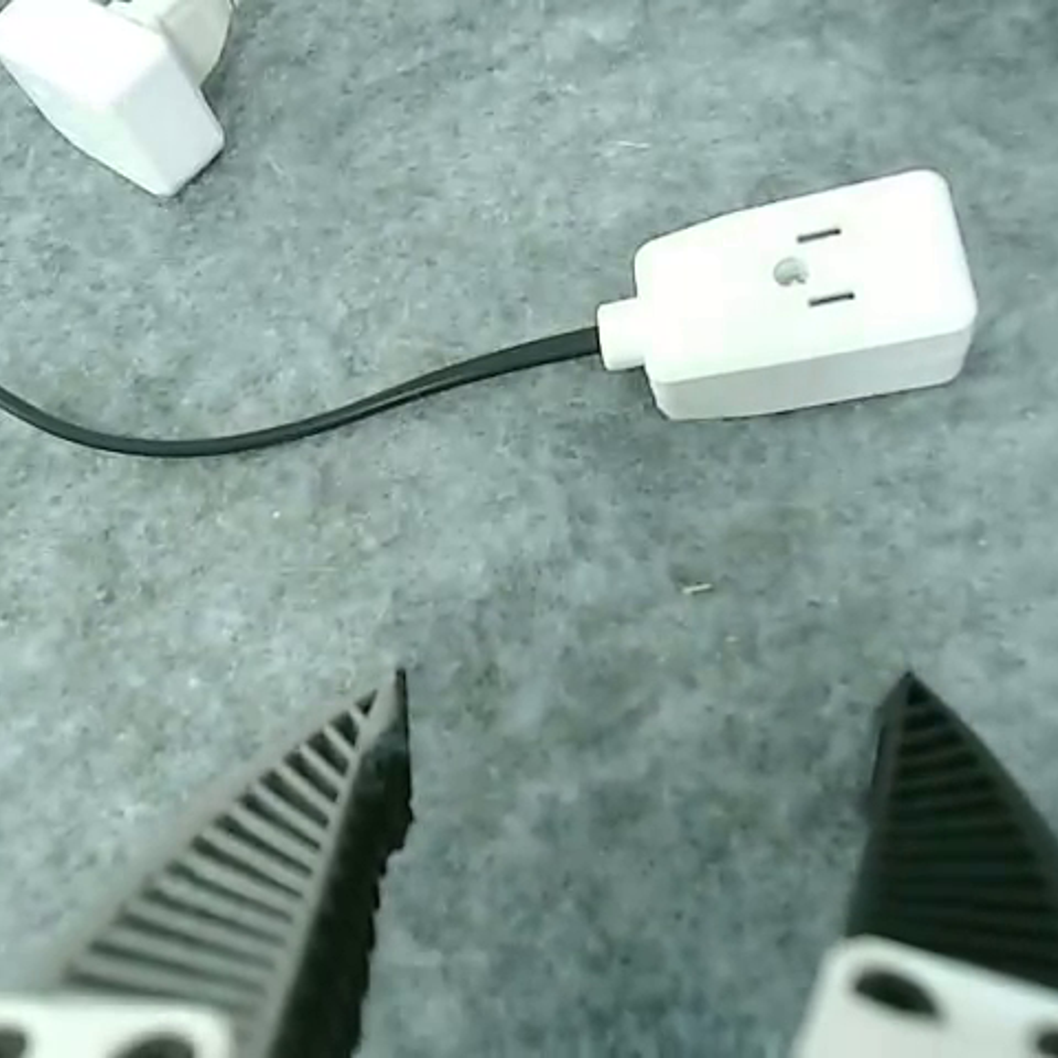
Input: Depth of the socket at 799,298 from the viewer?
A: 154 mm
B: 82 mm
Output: A
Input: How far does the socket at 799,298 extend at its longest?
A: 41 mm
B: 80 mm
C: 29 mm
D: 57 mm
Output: D
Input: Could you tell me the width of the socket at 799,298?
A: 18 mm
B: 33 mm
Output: B
